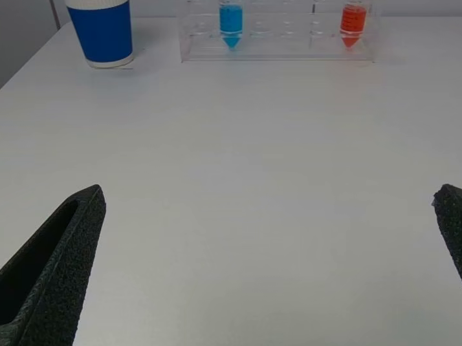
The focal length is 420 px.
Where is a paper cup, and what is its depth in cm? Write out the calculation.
Position in the image: (108, 24)
Edges: (73, 23), (130, 20)
Apparent span = sqrt((130 - 73)^2 + (23 - 20)^2) = 57 px
True span: about 6.3 cm
Distance = focal length * true span / apparent span = 420 * 6.3 / 57 = 46.4 cm
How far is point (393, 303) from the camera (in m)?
0.25
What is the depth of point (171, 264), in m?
0.28
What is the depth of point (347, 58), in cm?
52.0
